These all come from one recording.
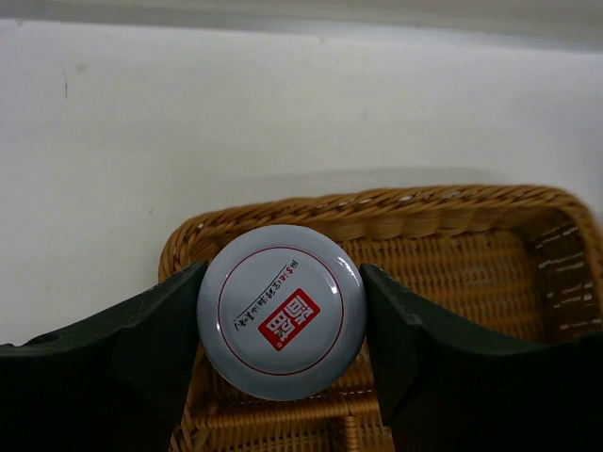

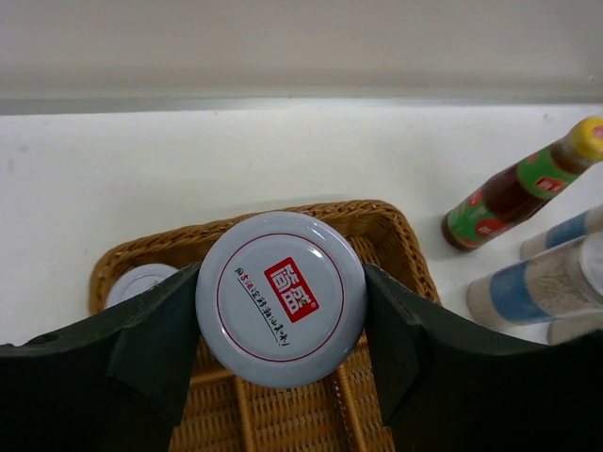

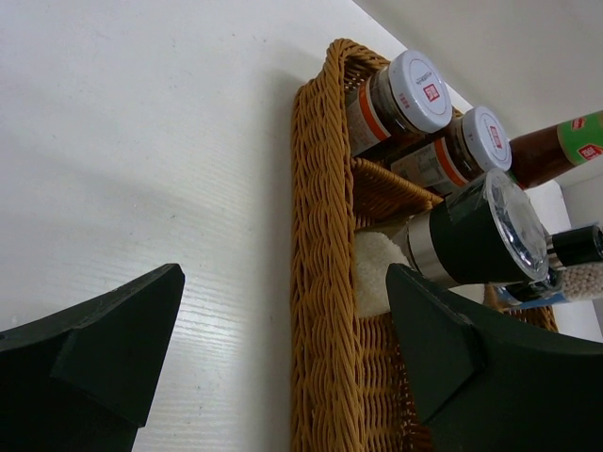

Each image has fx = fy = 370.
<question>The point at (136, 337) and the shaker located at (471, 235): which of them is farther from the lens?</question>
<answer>The shaker located at (471, 235)</answer>
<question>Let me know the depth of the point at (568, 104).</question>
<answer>25in</answer>
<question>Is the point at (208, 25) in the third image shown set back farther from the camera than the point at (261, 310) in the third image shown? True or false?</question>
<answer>True</answer>
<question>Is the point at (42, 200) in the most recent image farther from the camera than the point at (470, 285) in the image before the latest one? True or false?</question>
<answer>False</answer>
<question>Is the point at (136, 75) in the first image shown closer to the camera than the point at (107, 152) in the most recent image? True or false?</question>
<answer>False</answer>
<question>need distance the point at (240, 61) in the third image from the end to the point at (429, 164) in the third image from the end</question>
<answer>7in</answer>
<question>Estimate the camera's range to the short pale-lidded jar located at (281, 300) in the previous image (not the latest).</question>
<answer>5in</answer>
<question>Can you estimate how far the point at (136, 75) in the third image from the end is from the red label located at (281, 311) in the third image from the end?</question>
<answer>11in</answer>
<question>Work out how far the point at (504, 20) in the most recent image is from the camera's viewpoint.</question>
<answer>20in</answer>
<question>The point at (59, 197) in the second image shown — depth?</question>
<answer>15in</answer>
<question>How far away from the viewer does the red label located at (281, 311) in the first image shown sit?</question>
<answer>4in</answer>
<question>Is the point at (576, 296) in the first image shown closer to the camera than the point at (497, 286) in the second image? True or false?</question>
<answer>True</answer>
